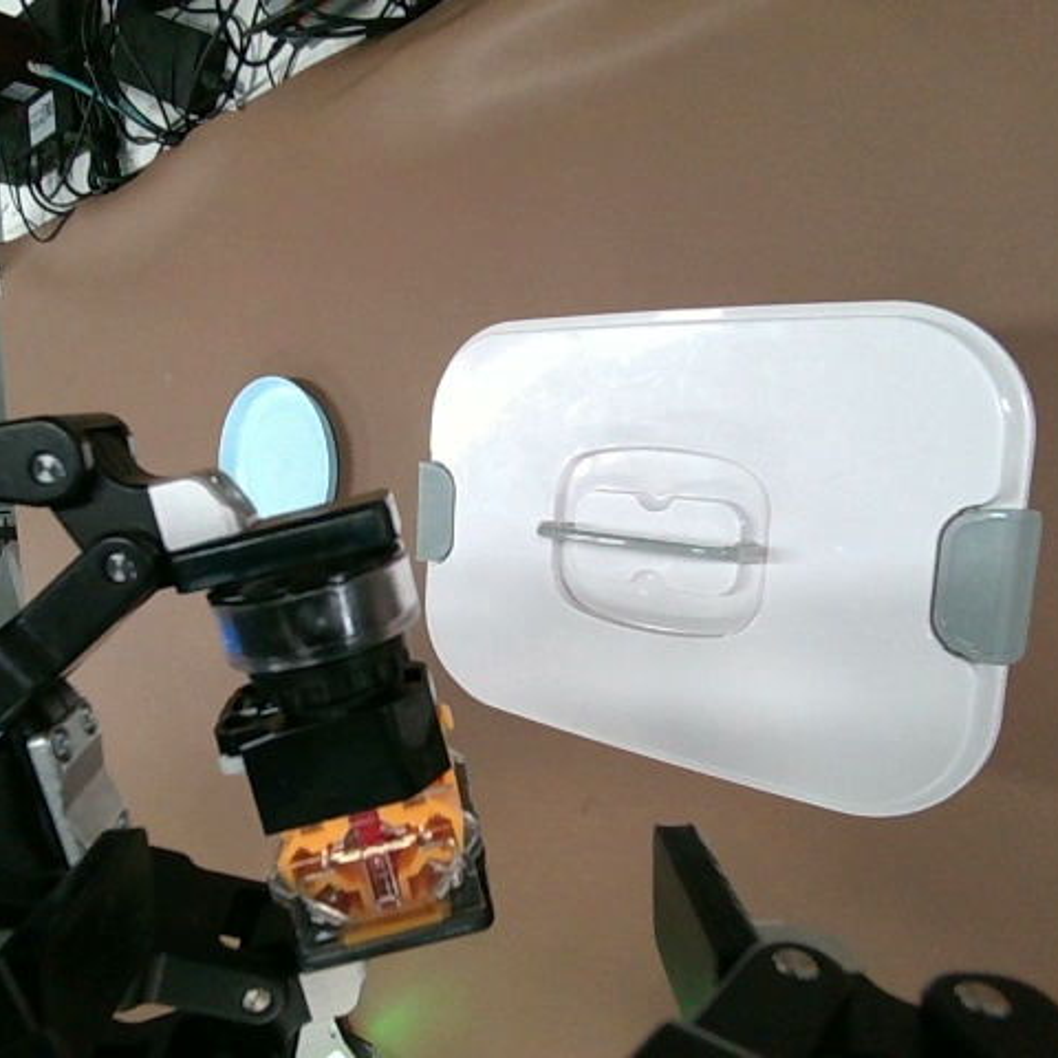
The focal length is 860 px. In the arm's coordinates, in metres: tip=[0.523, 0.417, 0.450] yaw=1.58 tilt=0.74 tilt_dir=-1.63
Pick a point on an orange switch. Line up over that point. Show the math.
Orange switch: pixel (378, 867)
Where the gripper would land: (402, 842)
Error right in the image ≈ 0.011 m, ignoring height (the point only appears left of the landing spot because of the viewpoint)
Error up in the image ≈ 0.005 m, ignoring height (the point only appears below the landing spot because of the viewpoint)
Image right, in the arm's axes = (cos(yaw), sin(yaw)) = (cos(1.58), sin(1.58)) = (-0.009, 1.000)
Image up, in the arm's axes = (-sin(yaw), cos(yaw)) = (-1.000, -0.009)
Move = error right × image right + error up × image up = 0.011 × (-0.009, 1.000) + 0.005 × (-1.000, -0.009) = (-0.005, 0.011) m
Goal = tip + move = (0.523, 0.417) + (-0.005, 0.011) = (0.518, 0.428) m
Length of the move = √((-0.005)² + 0.011²) = 0.012 m
Lined up before moving (within 0.02 m)? 0.012 < 0.02, so yes
